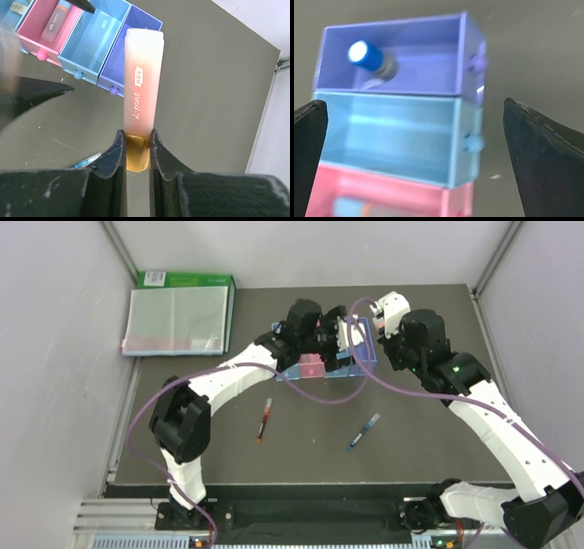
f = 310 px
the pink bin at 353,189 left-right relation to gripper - left
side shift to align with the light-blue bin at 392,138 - 2.4 centimetres to the left
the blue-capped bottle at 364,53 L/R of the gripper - left
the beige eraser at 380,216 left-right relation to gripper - left
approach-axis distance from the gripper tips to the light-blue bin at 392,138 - 8.7 centimetres
